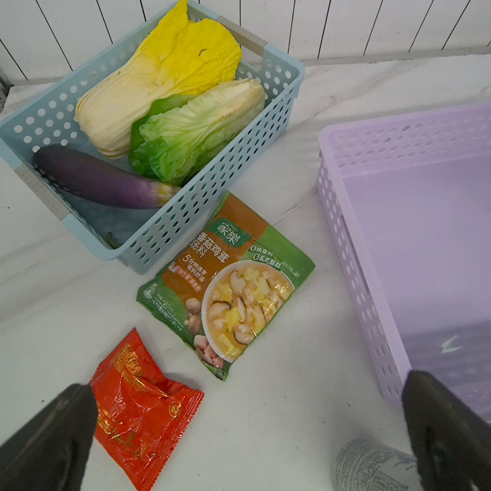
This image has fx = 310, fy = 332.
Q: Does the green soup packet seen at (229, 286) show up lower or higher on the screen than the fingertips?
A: higher
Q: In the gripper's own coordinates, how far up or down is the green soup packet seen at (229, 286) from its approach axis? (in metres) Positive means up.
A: -0.114
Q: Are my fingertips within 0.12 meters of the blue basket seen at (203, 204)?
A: no
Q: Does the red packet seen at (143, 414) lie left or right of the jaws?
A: left
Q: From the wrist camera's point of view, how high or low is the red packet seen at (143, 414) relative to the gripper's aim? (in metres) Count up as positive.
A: -0.173
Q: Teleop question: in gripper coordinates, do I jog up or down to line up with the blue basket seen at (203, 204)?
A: down
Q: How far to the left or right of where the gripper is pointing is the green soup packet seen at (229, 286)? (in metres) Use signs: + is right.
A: -0.002
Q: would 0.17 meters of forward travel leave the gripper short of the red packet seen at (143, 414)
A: no
